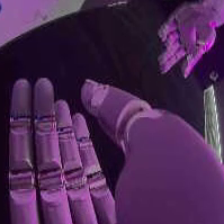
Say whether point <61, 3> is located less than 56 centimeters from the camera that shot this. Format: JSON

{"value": true}

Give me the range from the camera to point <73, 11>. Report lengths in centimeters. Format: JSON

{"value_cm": 37.5}

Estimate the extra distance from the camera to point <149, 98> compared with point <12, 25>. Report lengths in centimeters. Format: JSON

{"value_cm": 88.1}

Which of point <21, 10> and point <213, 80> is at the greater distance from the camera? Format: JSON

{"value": "point <213, 80>"}

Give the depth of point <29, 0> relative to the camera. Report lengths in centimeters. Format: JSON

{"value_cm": 20.9}

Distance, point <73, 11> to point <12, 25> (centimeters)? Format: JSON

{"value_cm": 19.5}

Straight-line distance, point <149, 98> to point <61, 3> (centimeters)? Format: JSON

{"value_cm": 89.3}

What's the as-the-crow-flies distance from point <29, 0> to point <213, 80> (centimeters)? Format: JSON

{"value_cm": 299.5}

